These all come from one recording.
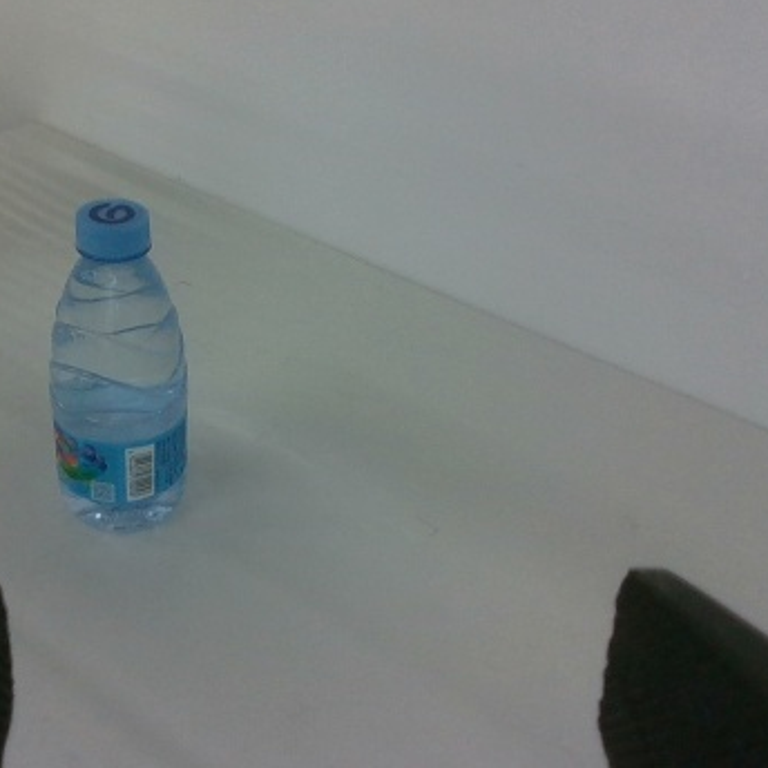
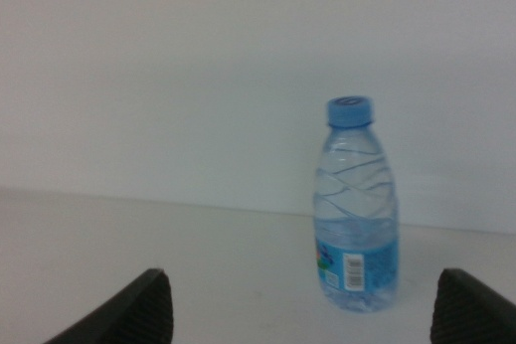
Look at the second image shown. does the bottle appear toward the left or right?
Right
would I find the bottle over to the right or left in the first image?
Left
